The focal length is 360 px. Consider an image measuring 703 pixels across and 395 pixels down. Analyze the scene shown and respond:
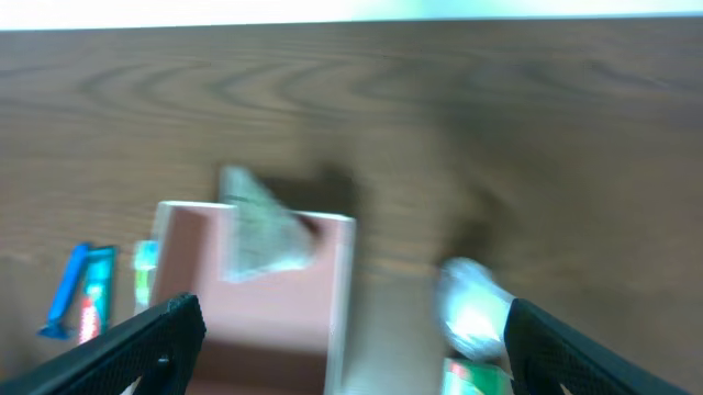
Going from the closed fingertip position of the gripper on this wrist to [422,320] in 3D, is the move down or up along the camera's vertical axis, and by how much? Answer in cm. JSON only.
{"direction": "down", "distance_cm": 10.6}

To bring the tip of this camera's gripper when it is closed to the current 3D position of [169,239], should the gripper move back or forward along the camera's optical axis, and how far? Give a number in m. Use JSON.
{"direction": "forward", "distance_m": 0.275}

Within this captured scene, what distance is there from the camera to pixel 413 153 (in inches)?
17.56

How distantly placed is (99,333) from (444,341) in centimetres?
40.1

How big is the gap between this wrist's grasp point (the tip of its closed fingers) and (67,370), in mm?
59

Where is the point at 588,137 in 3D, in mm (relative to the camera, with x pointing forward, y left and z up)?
(432, -293, 71)

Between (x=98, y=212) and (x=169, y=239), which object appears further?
(x=98, y=212)

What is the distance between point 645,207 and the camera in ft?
1.336

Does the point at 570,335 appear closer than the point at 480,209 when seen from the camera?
Yes

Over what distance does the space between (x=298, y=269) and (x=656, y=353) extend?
1.301ft

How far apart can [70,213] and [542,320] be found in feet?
1.853

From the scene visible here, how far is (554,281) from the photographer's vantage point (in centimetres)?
39.8

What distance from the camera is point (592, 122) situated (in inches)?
17.14

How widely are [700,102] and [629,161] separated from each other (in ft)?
0.382

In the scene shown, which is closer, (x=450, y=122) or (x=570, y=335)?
(x=570, y=335)

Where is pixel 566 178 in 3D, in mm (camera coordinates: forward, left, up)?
(423, -260, 21)

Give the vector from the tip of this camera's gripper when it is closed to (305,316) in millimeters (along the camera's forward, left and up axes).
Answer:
(318, 49, -105)

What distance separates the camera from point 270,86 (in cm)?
48.4

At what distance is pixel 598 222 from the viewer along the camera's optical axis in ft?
1.340

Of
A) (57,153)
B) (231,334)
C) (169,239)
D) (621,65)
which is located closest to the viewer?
(169,239)

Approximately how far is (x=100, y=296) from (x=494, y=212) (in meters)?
0.482

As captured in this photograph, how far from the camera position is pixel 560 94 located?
44.7cm

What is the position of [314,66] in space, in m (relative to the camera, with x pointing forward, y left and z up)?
(0.485, 0.046, 0.177)

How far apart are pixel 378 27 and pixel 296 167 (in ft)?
0.744

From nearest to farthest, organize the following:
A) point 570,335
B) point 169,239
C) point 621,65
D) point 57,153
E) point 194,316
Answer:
point 570,335, point 194,316, point 169,239, point 621,65, point 57,153

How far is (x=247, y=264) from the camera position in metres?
0.256

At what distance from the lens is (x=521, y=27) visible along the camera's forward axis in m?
0.473
